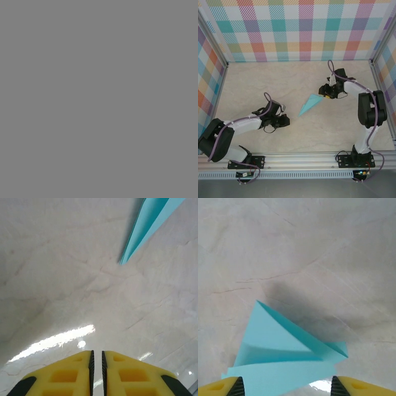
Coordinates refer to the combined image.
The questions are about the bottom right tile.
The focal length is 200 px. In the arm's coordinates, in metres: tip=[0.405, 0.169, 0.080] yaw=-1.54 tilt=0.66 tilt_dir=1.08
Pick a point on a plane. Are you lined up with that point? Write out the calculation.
Plane: at (281, 354)
Where the gripper would land if it went straight down: (336, 347)
Offset right in the picture ≈ -0.036 m
Offset up in the picture ≈ -0.006 m
Picture right, in the arm's axes = (cos(yaw), sin(yaw)) = (cos(-1.54), sin(-1.54)) = (0.031, -1.000)
Picture up, in the arm's axes = (-sin(yaw), cos(yaw)) = (1.000, 0.031)
Move = offset right × picture right + offset up × picture up = -0.036 × (0.031, -1.000) + (-0.006) × (1.000, 0.031) = (-0.007, 0.036) m
New position = tip + move = (0.405, 0.169) + (-0.007, 0.036) = (0.398, 0.205) m
Length of the move = √((-0.007)² + 0.036²) = 0.037 m
Lined up (within 0.02 m)? 0.037 ≥ 0.02, so no
